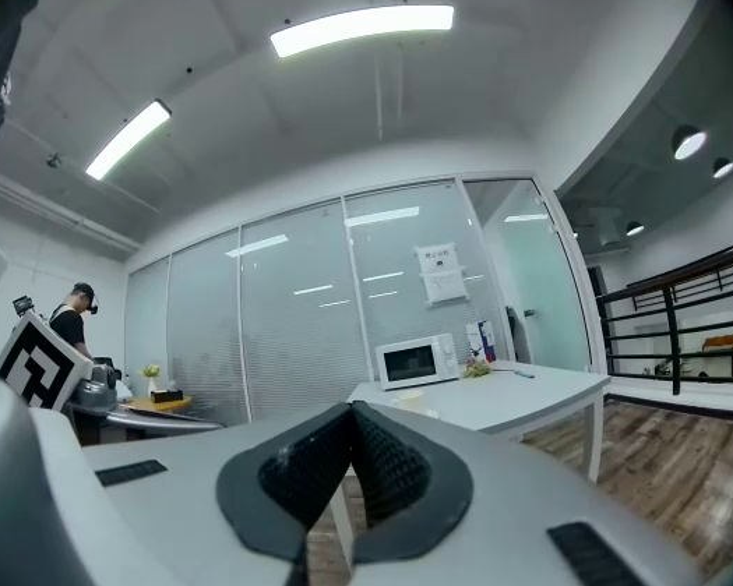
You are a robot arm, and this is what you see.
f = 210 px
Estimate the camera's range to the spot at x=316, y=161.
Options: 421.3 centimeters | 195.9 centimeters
195.9 centimeters

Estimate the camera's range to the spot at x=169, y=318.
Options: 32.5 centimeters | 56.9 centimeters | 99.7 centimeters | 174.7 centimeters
174.7 centimeters

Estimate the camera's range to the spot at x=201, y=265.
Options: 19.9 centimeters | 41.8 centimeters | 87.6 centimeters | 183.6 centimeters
183.6 centimeters

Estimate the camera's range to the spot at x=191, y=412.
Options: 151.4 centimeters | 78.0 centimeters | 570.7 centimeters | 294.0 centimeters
151.4 centimeters

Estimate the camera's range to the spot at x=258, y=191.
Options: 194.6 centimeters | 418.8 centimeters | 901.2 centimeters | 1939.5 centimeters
194.6 centimeters

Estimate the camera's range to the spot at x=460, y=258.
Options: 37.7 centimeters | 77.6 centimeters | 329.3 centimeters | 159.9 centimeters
159.9 centimeters

